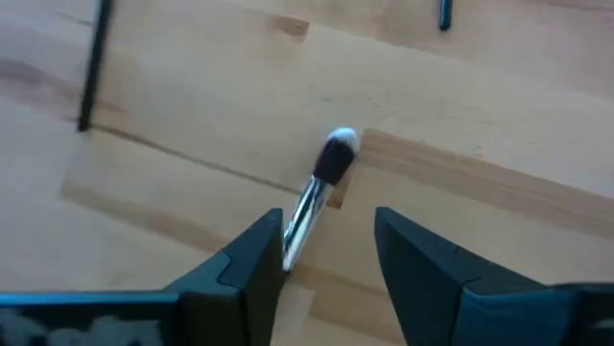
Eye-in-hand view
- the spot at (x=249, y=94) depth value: 7 in
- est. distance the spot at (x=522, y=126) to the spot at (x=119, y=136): 8 in
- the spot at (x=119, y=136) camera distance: 7 in
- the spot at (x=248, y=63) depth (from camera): 7 in
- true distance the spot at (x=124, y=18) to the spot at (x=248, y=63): 3 in
